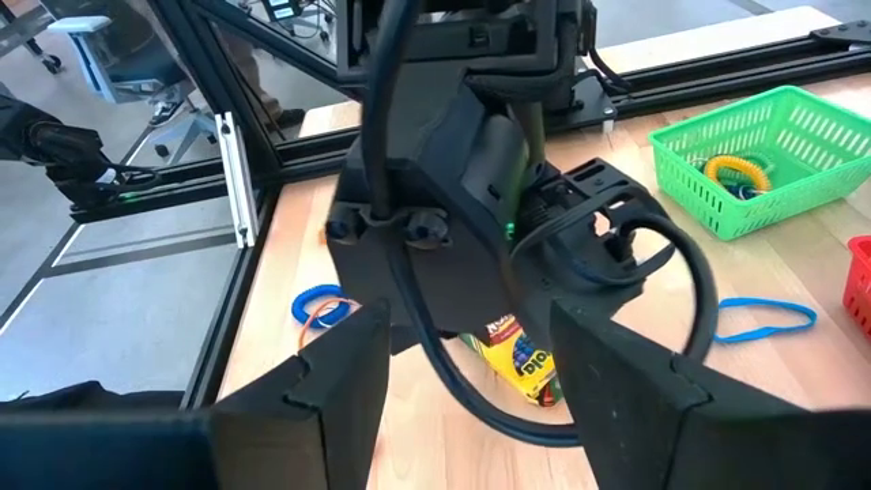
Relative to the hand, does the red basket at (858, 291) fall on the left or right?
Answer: From what I can see, right.
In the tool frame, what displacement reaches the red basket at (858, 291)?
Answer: In the end effector's own frame, reaching the red basket at (858, 291) takes a move of 10.6 in to the right, 3.0 in down and 6.5 in forward.
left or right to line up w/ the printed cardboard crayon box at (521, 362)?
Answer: Right, no doubt.
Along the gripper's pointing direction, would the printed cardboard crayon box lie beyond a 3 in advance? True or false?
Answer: true
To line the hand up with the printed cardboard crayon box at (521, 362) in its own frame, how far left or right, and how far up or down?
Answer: Move the gripper 2.0 in to the right and 5.1 in down.
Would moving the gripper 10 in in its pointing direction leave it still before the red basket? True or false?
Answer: false
